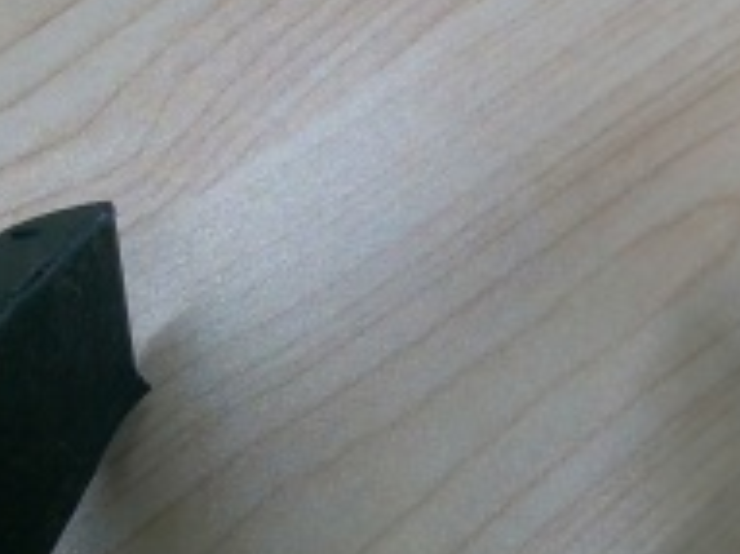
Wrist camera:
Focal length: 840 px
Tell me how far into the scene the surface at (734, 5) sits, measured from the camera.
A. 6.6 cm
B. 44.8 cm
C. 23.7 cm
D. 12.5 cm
D
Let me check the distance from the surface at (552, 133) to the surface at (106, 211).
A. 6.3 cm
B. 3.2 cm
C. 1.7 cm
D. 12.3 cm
A
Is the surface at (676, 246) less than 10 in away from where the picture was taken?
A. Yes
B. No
A
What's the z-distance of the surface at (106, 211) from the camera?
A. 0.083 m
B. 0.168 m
A
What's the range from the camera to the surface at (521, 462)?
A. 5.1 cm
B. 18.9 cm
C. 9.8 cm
C
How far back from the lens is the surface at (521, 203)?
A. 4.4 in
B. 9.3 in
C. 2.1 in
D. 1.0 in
A
